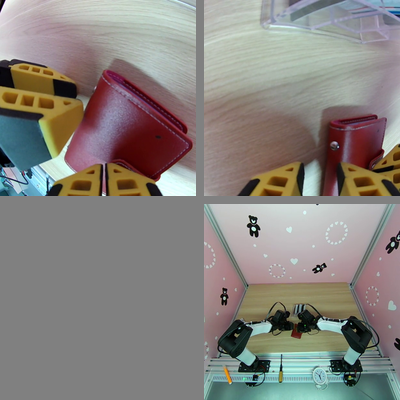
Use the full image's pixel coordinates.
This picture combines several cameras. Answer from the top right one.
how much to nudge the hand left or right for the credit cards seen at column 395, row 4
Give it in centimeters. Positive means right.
4.7
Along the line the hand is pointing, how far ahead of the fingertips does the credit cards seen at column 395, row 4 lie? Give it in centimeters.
2.1
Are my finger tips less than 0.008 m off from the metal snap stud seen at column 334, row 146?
no
